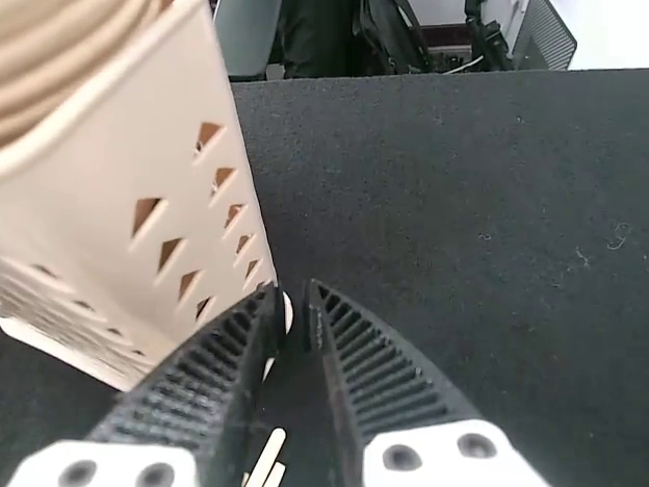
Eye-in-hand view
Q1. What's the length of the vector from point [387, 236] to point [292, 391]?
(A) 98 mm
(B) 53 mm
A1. A

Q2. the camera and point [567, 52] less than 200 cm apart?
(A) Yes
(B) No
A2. A

